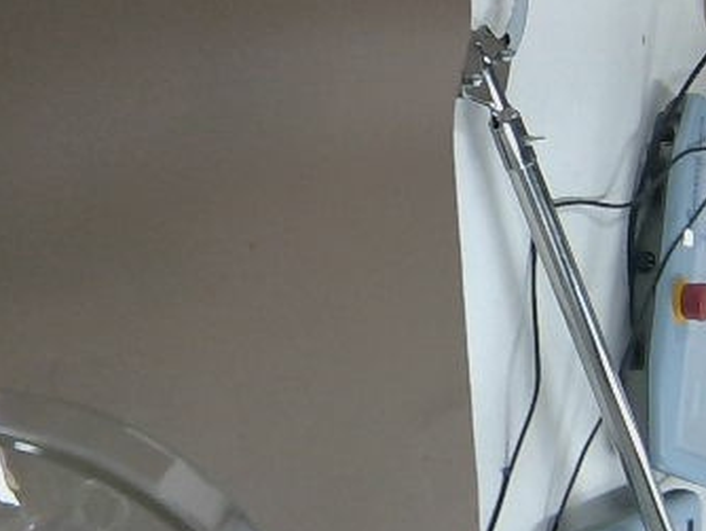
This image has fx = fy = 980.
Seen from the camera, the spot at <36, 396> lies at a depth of 22 cm.
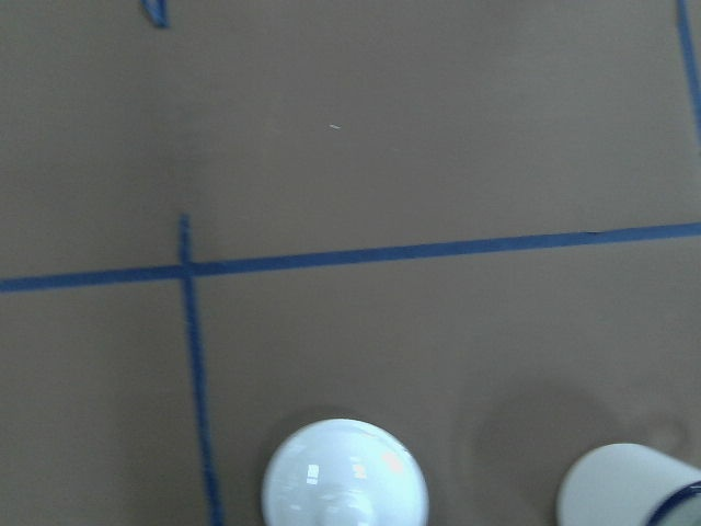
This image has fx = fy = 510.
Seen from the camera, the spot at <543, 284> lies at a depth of 37 cm.
